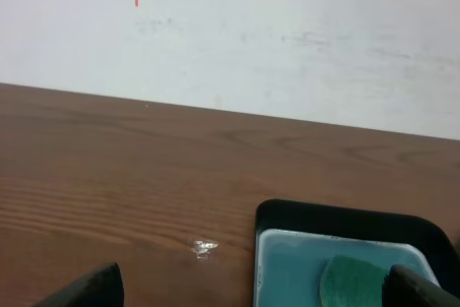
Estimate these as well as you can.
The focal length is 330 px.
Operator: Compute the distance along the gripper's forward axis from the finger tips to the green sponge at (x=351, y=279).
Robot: That'd be 13.0 centimetres.
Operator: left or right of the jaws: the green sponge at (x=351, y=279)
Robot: I'd say right.
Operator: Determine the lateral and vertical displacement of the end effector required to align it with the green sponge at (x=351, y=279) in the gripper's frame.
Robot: Move the gripper 8.0 centimetres to the right and 13.1 centimetres down.
